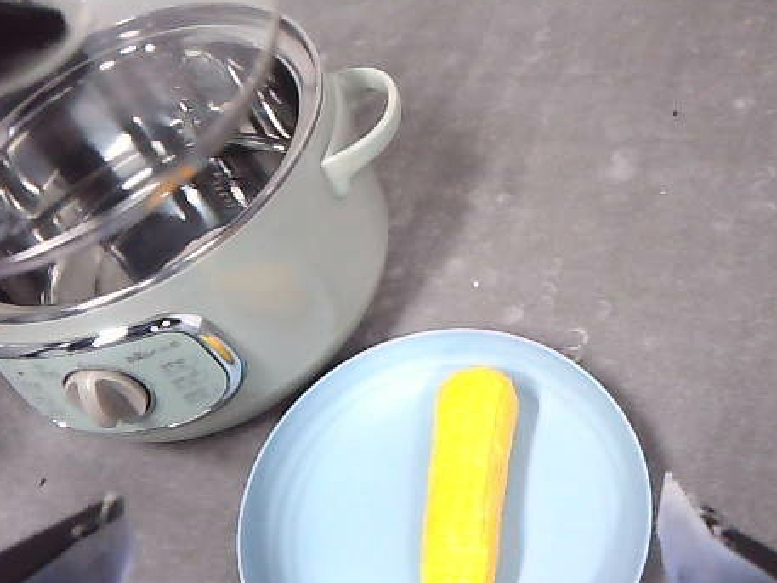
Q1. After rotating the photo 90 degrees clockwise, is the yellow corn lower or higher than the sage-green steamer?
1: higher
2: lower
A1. 2

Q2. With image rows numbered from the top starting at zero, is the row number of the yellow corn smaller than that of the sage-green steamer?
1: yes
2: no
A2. 2

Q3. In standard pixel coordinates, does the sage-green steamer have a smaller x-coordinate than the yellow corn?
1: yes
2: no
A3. 1

